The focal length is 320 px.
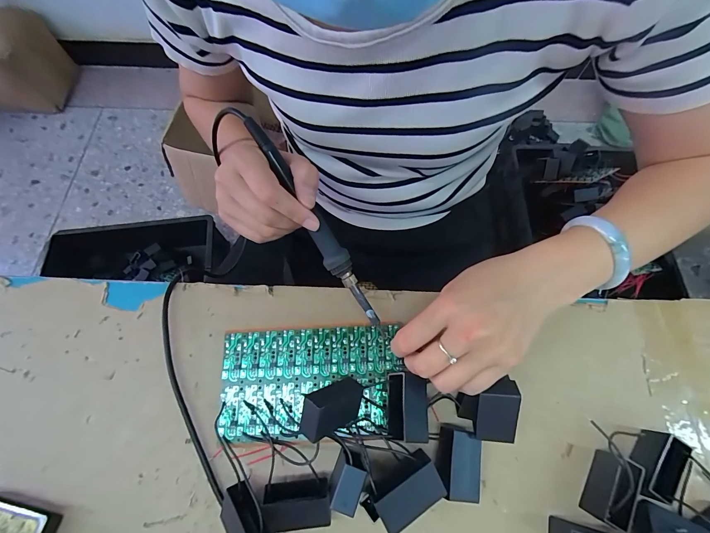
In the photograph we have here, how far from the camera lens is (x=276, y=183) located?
0.241 m

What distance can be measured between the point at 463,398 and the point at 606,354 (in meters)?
0.153

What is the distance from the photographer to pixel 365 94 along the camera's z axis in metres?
0.250

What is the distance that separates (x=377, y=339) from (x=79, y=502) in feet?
0.893

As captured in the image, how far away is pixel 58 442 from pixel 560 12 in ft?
1.595

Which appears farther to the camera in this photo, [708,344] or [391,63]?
[708,344]

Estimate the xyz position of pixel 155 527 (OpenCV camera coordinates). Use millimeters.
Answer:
(-156, 205, 250)

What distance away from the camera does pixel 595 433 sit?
0.270 m

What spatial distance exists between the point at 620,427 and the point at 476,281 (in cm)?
19.7

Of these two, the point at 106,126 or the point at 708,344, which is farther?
the point at 106,126

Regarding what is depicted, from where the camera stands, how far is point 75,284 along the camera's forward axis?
31.8 cm

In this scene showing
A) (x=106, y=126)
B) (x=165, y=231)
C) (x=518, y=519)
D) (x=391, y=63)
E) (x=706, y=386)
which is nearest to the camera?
(x=391, y=63)

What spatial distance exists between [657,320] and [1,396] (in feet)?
1.961

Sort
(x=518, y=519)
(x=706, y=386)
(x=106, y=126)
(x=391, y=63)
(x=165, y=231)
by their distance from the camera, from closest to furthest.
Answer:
(x=391, y=63)
(x=518, y=519)
(x=706, y=386)
(x=165, y=231)
(x=106, y=126)

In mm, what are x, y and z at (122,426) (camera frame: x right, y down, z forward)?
(-200, 137, 274)

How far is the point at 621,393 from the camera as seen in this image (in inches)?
11.23

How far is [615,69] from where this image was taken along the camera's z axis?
0.738ft

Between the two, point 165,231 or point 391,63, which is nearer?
point 391,63

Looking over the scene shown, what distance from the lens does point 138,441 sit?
271mm

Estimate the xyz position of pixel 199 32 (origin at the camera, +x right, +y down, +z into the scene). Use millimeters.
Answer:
(-131, -196, 268)

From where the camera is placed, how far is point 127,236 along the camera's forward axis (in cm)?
104.9

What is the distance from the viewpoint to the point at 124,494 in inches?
10.11

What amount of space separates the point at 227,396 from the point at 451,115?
29.5 centimetres
